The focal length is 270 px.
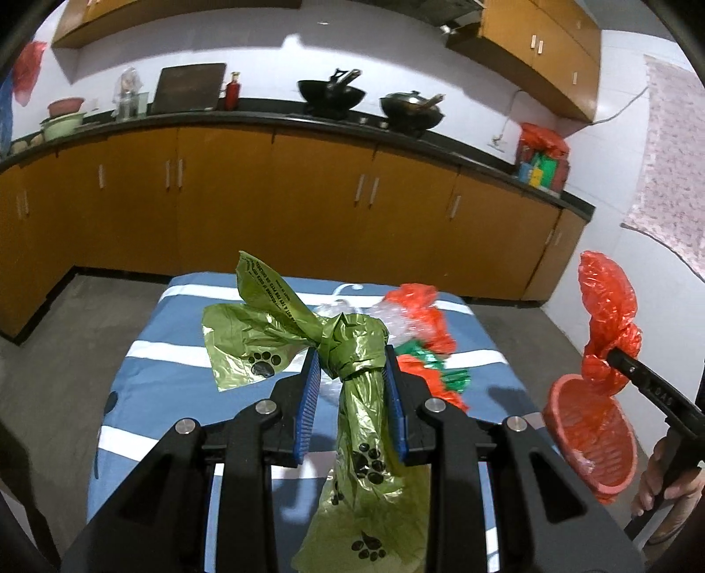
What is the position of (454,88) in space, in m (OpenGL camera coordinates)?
(0.628, 1.209, -1.243)

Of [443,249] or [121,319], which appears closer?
[121,319]

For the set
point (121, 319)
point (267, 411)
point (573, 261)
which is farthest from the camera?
point (573, 261)

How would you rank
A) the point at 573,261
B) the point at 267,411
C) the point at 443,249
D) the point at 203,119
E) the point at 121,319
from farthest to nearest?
the point at 573,261, the point at 443,249, the point at 121,319, the point at 203,119, the point at 267,411

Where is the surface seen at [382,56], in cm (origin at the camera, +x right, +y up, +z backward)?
(17.0, 127.8, -109.9)

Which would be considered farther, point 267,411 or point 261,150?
point 261,150

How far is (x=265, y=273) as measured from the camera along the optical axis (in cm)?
12.6

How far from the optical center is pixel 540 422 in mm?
285

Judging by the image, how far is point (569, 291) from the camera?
1.420m

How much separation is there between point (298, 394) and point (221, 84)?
1.589 m

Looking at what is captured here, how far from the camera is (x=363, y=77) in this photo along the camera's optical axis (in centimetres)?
116.4

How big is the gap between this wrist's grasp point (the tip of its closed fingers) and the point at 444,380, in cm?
21.0

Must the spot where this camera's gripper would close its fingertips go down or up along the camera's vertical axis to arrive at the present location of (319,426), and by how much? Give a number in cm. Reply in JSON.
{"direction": "down", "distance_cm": 10.9}

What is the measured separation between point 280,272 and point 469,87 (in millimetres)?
1587

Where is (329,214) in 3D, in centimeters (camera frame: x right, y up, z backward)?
(-8.9, 28.3, -103.8)

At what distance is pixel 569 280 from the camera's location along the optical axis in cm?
142.7

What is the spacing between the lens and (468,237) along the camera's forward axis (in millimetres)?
1201

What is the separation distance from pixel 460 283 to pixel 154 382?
4.548 feet

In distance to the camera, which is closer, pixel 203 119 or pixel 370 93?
pixel 203 119

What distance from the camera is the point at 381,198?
1035 millimetres

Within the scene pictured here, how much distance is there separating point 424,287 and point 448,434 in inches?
13.87

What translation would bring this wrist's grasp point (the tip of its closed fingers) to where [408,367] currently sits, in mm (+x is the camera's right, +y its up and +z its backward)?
(59, -50, -141)

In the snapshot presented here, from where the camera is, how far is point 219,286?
1.314 ft

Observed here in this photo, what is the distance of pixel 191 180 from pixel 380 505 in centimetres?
110.2

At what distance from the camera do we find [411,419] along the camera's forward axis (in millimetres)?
71

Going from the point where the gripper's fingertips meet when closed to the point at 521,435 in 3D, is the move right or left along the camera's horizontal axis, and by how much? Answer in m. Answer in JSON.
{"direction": "right", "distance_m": 0.048}

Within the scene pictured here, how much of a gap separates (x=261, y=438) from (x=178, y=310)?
0.355 m
